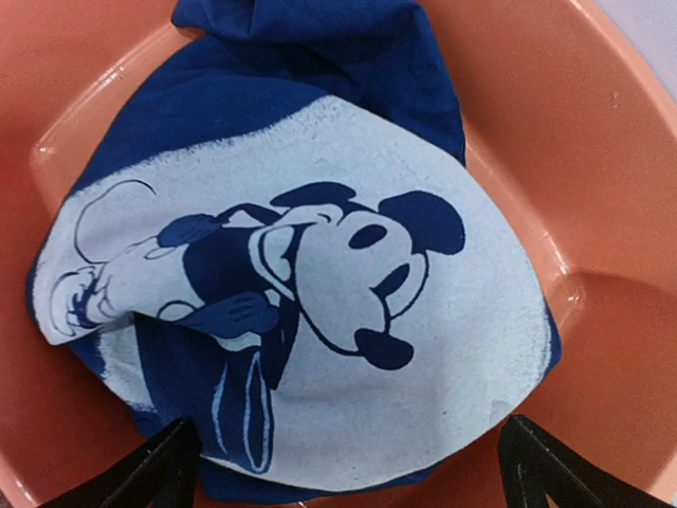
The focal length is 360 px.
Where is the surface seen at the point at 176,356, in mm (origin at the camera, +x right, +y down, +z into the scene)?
(-51, 32, 98)

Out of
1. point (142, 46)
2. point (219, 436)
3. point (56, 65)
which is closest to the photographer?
point (219, 436)

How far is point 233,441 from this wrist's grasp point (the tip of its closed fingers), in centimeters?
3.3

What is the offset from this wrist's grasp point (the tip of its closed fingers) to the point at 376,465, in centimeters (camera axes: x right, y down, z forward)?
(0.8, 1.0, 0.3)

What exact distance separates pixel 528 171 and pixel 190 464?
0.648 feet

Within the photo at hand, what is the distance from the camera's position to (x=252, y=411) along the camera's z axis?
91 millimetres

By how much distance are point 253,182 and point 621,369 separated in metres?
0.182

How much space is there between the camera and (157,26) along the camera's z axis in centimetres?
17.9

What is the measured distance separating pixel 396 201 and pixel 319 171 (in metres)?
0.028

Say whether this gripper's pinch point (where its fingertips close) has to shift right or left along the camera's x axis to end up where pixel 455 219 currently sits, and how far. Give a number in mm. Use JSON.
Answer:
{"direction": "right", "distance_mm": 32}

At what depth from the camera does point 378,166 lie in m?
0.115

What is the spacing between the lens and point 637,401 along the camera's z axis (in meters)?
0.111

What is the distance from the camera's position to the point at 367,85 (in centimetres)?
17.6

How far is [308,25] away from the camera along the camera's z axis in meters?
0.142

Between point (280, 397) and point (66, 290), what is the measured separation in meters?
0.079

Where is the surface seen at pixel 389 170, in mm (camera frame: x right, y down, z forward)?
(15, -26, 113)

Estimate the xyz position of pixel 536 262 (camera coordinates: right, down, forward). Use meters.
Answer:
(0.112, 0.007, 0.187)

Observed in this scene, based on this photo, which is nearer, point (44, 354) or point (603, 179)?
point (44, 354)

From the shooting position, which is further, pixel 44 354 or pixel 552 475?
pixel 44 354

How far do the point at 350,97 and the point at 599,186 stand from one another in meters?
0.134

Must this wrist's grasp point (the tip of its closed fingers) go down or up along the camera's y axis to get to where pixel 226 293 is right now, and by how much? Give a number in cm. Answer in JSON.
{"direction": "up", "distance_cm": 4.3}

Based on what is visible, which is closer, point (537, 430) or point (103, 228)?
point (537, 430)

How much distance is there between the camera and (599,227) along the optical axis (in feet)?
0.500

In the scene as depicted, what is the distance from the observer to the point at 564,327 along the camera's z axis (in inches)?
7.03

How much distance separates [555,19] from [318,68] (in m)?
0.122

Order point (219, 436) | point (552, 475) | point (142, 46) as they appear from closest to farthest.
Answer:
1. point (552, 475)
2. point (219, 436)
3. point (142, 46)

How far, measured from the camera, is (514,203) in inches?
7.43
